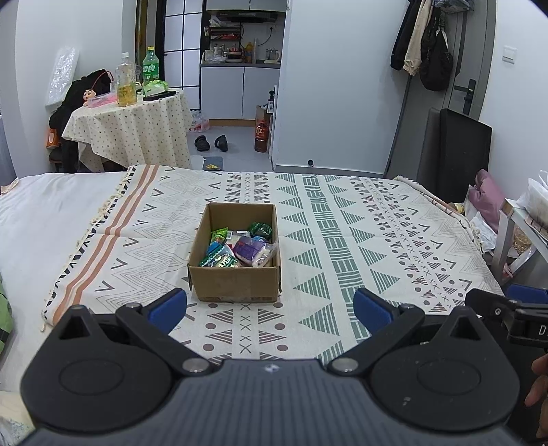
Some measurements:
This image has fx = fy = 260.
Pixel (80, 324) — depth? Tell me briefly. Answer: Along the camera's viewing axis, pixel (80, 324) is 6.9 centimeters out.
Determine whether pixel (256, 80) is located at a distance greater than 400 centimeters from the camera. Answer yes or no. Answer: No.
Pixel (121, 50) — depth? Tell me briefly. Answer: The estimated depth of pixel (121, 50) from the camera is 119.3 centimeters.
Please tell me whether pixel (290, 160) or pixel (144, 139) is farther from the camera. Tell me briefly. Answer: Of pixel (290, 160) and pixel (144, 139), the one with the larger depth is pixel (290, 160).
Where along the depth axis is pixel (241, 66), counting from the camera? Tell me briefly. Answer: The range from the camera to pixel (241, 66) is 238.7 centimeters.
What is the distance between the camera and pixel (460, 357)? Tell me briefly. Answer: Pixel (460, 357) appears at a camera distance of 5.1 centimeters.
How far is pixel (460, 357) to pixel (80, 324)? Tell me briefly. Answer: distance from pixel (460, 357) to pixel (80, 324) is roughly 12.6 centimeters
